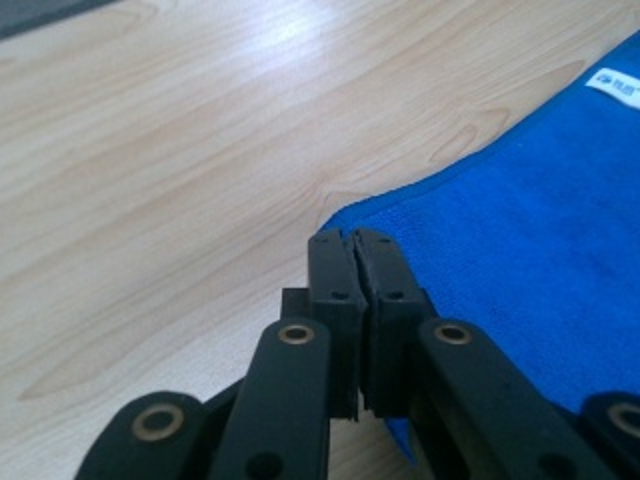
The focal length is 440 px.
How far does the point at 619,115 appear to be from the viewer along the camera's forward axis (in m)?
0.240

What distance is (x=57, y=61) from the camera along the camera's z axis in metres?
0.221

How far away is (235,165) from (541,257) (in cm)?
14.3

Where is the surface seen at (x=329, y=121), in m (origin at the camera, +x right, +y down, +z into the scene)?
(0.004, -0.060, 0.220)

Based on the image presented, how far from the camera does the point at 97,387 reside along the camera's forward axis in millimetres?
150

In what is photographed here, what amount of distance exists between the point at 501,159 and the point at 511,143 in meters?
0.013

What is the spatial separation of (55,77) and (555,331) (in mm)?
263

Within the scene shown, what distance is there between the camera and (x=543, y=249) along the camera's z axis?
19.6 centimetres

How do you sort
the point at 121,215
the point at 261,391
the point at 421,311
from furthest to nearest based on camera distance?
the point at 121,215 > the point at 421,311 > the point at 261,391

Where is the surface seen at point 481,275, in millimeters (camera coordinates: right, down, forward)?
(68, 15, 187)

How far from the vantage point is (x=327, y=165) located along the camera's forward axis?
207 millimetres

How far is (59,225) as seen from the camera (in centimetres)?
17.8

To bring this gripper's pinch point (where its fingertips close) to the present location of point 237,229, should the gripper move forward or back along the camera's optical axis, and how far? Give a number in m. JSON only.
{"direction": "forward", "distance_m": 0.072}

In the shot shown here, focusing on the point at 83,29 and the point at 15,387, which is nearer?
the point at 15,387

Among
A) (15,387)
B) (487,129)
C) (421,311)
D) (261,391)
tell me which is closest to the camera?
(261,391)

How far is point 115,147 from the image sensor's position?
0.654 feet

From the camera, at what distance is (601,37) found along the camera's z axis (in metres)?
0.275

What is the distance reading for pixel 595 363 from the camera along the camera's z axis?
6.82 inches

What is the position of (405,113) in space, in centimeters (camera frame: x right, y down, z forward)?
(4.4, -6.6, 22.8)

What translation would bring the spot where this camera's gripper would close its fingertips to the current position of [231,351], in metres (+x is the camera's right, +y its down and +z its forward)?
(-0.039, 0.034, 0.047)

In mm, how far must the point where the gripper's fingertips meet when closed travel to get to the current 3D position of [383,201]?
92

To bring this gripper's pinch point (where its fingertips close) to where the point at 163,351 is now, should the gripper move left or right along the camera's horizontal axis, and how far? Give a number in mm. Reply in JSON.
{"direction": "left", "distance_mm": 64}

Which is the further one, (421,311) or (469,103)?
(469,103)

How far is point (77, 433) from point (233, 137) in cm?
13.9

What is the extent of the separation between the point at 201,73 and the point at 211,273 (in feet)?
0.381

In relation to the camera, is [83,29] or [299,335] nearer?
[299,335]
